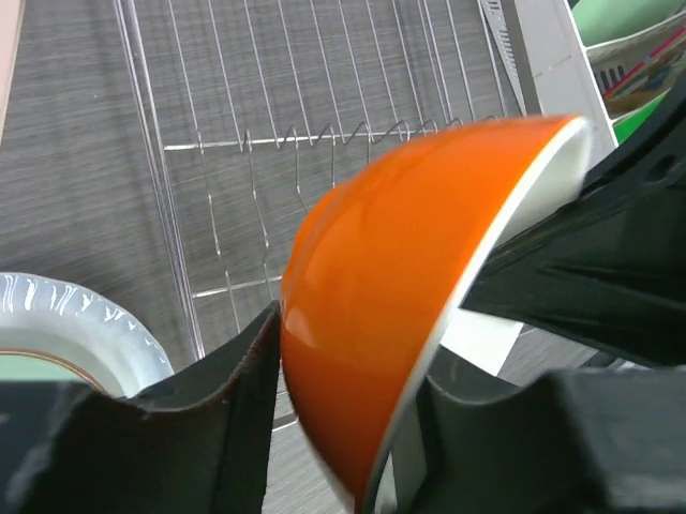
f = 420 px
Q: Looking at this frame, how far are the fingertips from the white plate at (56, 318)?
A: 0.199 m from the fingertips.
